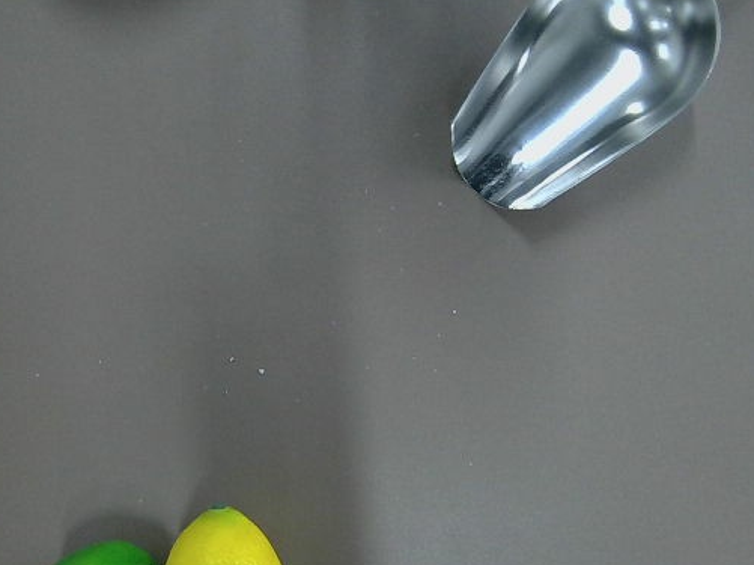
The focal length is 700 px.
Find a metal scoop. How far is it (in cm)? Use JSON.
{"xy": [613, 48], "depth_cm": 37.0}
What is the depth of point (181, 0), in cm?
43.0
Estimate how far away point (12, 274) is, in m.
0.437
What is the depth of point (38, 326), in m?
0.434
